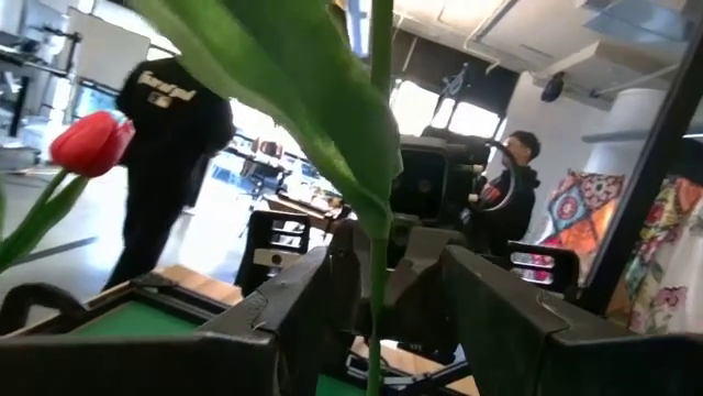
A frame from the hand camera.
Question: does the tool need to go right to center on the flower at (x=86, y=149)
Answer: No

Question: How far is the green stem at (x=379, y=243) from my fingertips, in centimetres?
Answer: The gap is 1.1 cm.

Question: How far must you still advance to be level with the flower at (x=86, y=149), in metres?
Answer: That'd be 0.112 m.

